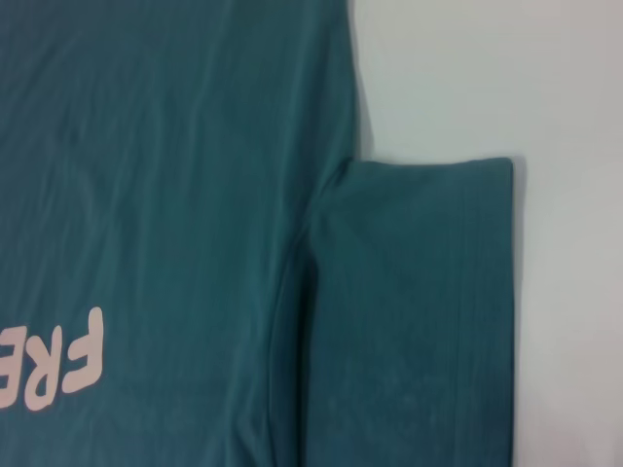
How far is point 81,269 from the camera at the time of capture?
383mm

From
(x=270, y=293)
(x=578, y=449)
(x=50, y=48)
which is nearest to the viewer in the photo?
(x=578, y=449)

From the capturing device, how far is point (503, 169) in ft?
0.814

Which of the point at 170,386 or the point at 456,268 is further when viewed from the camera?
the point at 170,386

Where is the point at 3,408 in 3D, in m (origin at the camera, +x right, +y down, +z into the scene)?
(-0.199, 0.110, 0.377)

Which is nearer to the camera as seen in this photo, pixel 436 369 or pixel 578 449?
pixel 578 449

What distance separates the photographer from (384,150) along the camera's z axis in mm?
288

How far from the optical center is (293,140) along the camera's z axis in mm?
314

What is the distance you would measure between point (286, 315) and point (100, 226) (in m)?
0.178

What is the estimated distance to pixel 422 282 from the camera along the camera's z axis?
9.87 inches

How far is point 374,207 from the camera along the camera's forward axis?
0.276 metres

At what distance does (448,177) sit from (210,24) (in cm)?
22.4

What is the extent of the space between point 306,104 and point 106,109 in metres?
0.188

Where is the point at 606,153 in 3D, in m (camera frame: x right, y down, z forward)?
(0.112, -0.032, 0.230)

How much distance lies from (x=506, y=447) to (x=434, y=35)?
0.194m

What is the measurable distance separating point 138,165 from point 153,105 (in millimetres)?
46

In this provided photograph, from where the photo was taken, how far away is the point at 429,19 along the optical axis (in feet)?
0.987

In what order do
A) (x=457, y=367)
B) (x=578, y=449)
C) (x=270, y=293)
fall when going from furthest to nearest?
1. (x=270, y=293)
2. (x=457, y=367)
3. (x=578, y=449)

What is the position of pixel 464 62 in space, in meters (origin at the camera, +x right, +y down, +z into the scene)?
(0.069, -0.082, 0.280)

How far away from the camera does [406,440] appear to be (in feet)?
0.761

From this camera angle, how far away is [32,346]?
15.05 inches

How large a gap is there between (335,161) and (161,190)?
0.425 ft
